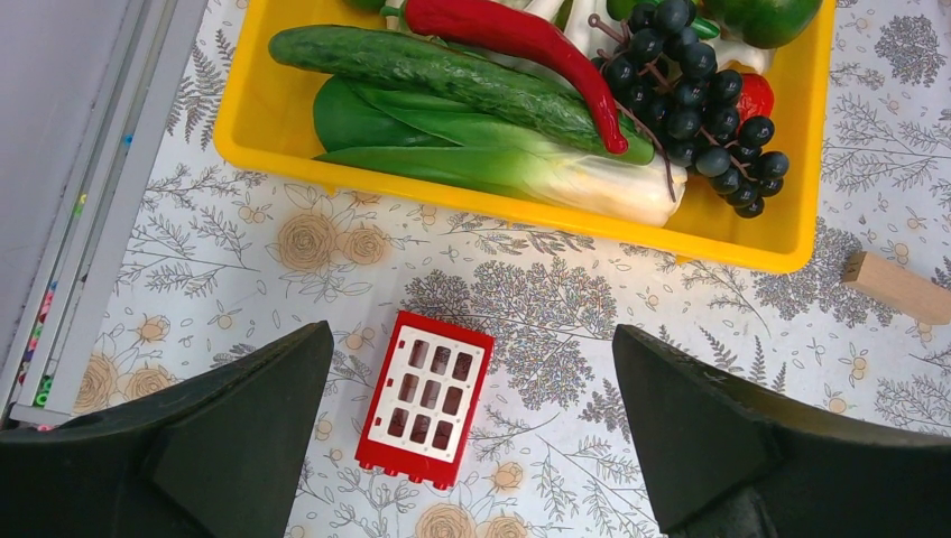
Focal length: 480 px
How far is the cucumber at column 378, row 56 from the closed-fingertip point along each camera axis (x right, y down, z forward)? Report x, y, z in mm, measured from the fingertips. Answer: [-51, -136, 109]
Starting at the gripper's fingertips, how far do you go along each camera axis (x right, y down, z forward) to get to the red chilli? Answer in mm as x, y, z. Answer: [2, -163, 126]
